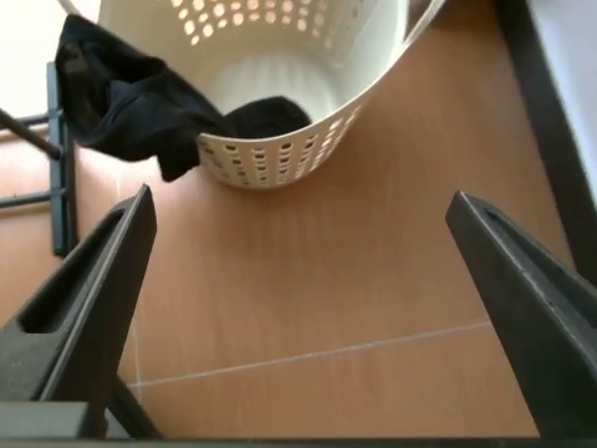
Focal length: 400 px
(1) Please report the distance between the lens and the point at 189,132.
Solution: 453 millimetres
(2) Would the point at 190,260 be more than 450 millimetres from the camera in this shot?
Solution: Yes
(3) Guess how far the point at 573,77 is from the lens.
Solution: 697 millimetres
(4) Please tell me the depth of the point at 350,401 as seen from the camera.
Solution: 697 millimetres
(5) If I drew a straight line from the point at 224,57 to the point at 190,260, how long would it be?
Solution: 383 millimetres
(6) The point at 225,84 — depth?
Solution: 752 millimetres
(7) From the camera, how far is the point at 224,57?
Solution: 744 millimetres
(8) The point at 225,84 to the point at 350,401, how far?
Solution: 614 millimetres
